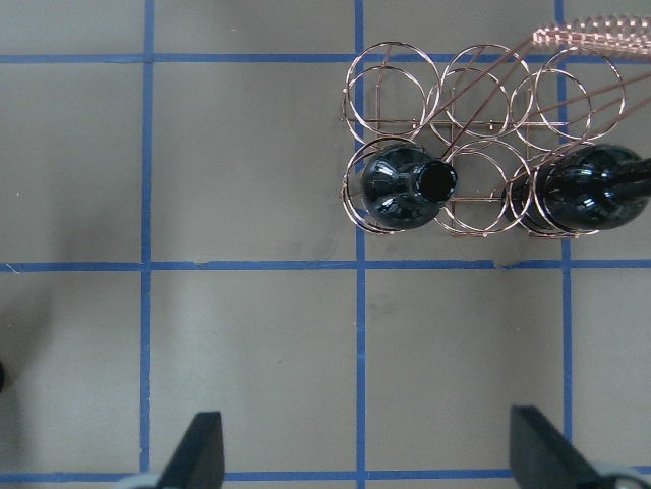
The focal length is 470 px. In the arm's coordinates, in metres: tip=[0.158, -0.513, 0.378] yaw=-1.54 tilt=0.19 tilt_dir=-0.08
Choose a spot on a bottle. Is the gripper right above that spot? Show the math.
Bottle: at (595, 188)
Going straight down, the gripper lands at: (333, 321)
Offset right in the picture ≈ 0.208 m
Offset up in the picture ≈ 0.114 m
Picture right, in the arm's axes = (cos(yaw), sin(yaw)) = (cos(-1.54), sin(-1.54)) = (0.031, -1.000)
Picture up, in the arm's axes = (-sin(yaw), cos(yaw)) = (1.000, 0.031)
Move = offset right × picture right + offset up × picture up = 0.208 × (0.031, -1.000) + 0.114 × (1.000, 0.031) = (0.120, -0.204) m
Target = tip + move = (0.158, -0.513) + (0.120, -0.204) = (0.278, -0.717) m
Distance to move = √(0.120² + (-0.204)²) = 0.237 m
Lined up (within 0.02 m)? 0.237 ≥ 0.02, so no
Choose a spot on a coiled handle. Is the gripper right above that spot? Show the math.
Coiled handle: at (613, 36)
Going straight down, the gripper lands at: (333, 321)
Offset right in the picture ≈ 0.129 m
Offset up in the picture ≈ 0.159 m
Picture right, in the arm's axes = (cos(yaw), sin(yaw)) = (cos(-1.54), sin(-1.54)) = (0.031, -1.000)
Picture up, in the arm's axes = (-sin(yaw), cos(yaw)) = (1.000, 0.031)
Move = offset right × picture right + offset up × picture up = 0.129 × (0.031, -1.000) + 0.159 × (1.000, 0.031) = (0.163, -0.124) m
Target = tip + move = (0.158, -0.513) + (0.163, -0.124) = (0.321, -0.637) m
Distance to move = √(0.163² + (-0.124)²) = 0.205 m
Lined up (within 0.02 m)? 0.205 ≥ 0.02, so no
